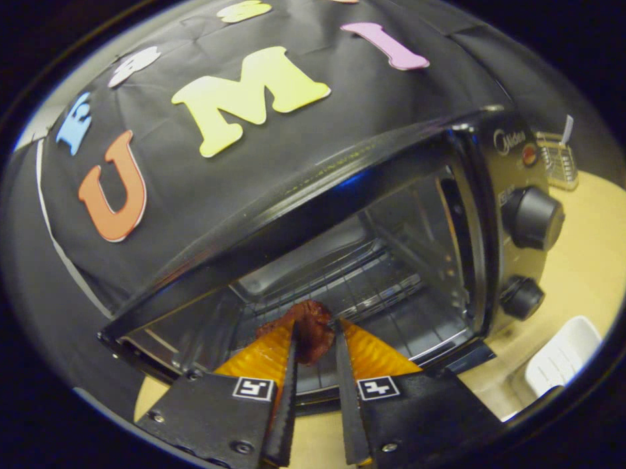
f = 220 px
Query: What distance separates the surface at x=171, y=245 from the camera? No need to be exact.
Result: ~48 cm
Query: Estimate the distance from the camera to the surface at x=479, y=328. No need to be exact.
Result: ~11 cm
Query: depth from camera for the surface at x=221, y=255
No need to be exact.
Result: ~8 cm
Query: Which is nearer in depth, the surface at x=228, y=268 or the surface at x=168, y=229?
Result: The surface at x=228, y=268
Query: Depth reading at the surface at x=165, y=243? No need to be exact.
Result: ~48 cm
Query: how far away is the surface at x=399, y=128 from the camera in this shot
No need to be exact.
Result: ~43 cm
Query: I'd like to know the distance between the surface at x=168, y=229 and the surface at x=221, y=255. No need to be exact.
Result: ~52 cm
